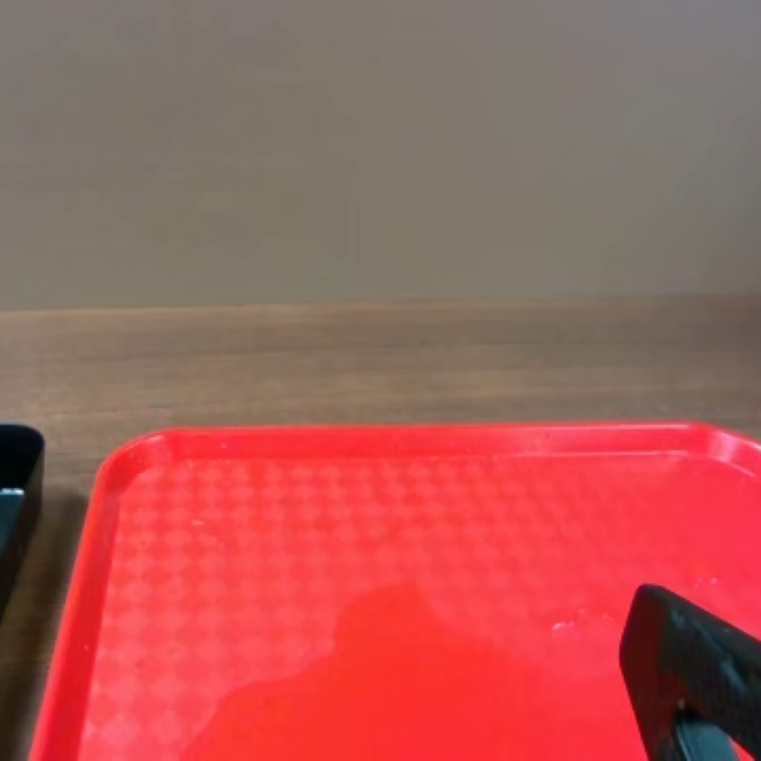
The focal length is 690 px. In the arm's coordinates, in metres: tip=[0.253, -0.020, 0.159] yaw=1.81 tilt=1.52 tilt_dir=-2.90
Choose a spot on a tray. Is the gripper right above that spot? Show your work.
Tray: pixel (354, 590)
Spot straight below the gripper: below the picture
Error right in the picture ≈ 0.041 m
Error up in the picture ≈ 0.167 m
Picture right, in the arm's axes = (cos(yaw), sin(yaw)) = (cos(1.81), sin(1.81)) = (-0.237, 0.972)
Picture up, in the arm's axes = (-sin(yaw), cos(yaw)) = (-0.972, -0.237)
Move = error right × picture right + error up × picture up = 0.041 × (-0.237, 0.972) + 0.167 × (-0.972, -0.237) = (-0.172, 0.000) m
New position = tip + move = (0.253, -0.020) + (-0.172, 0.000) = (0.081, -0.020) m
Distance to move = √((-0.172)² + 0.000²) = 0.172 m
Lined up (within 0.02 m)? 0.172 ≥ 0.02, so no
